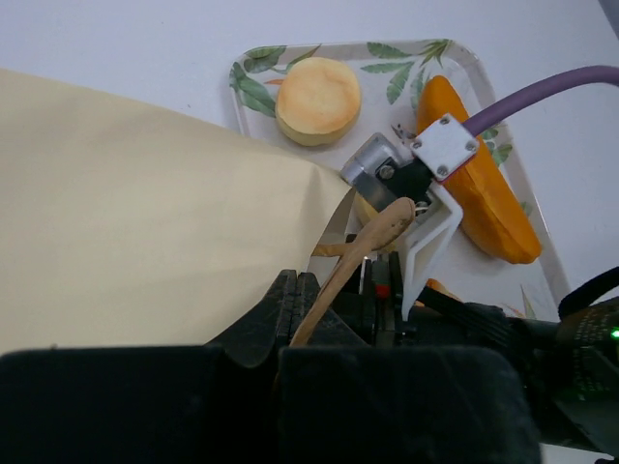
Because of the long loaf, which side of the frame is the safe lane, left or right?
left
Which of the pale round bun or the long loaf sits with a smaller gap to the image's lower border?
the long loaf
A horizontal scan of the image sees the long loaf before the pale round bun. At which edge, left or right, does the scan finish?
left
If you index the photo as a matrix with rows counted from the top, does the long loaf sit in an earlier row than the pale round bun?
no
